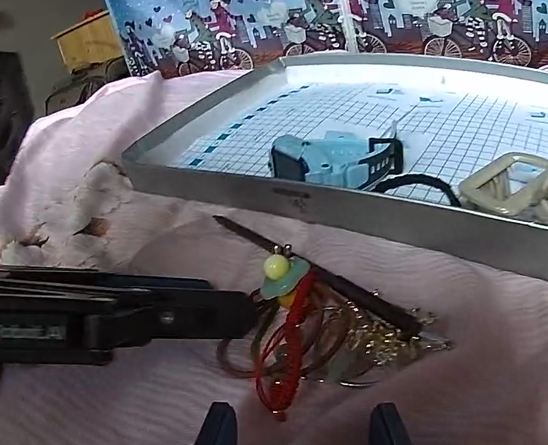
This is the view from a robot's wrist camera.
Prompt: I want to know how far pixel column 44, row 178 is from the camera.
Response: I'd estimate 40.6 cm.

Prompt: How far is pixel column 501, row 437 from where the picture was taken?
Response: About 10.2 cm from the camera.

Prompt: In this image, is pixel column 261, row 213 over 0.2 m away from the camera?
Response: Yes.

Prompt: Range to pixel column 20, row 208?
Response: Approximately 35.4 cm.

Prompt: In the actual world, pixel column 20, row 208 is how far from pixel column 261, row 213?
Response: 25.4 cm

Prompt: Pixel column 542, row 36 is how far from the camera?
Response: Maybe 77.3 cm.

